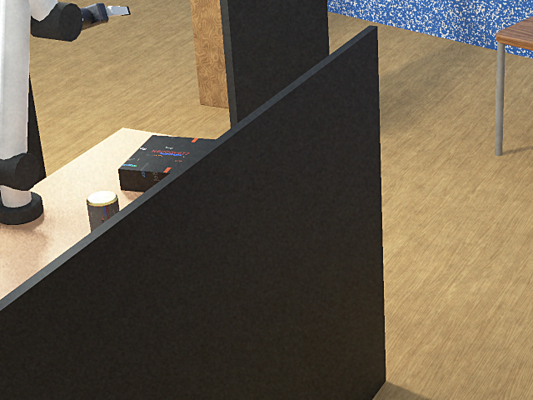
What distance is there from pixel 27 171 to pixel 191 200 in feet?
2.320

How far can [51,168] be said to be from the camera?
441.0cm

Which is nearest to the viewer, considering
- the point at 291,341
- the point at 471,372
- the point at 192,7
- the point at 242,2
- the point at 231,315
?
the point at 231,315

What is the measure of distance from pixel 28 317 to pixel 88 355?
17.8 centimetres

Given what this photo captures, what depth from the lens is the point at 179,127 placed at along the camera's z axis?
468.9 cm

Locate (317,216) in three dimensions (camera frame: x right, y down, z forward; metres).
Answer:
(0.110, 0.035, 2.501)

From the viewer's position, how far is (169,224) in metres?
1.971

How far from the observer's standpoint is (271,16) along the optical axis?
420.1 cm

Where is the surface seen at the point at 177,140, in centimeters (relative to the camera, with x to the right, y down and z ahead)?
(-21.7, -14.6, 285.7)

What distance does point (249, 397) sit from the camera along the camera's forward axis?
234.8cm

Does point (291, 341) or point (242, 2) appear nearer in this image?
point (291, 341)

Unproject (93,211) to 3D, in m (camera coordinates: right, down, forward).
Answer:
(-0.359, 0.023, 2.424)

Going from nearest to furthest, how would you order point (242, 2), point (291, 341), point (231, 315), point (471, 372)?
point (231, 315), point (291, 341), point (471, 372), point (242, 2)

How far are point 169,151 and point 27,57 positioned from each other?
1.396 feet

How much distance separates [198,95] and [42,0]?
97.28 inches

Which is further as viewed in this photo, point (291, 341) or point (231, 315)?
point (291, 341)

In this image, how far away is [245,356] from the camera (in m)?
2.302

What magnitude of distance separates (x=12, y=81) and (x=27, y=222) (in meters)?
0.319

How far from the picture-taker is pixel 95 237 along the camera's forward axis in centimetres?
179.0

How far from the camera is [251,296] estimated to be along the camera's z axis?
228.5cm

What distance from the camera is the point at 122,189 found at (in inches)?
108.24

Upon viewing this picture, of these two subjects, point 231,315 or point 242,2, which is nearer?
point 231,315

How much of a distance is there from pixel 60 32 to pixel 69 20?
40 mm
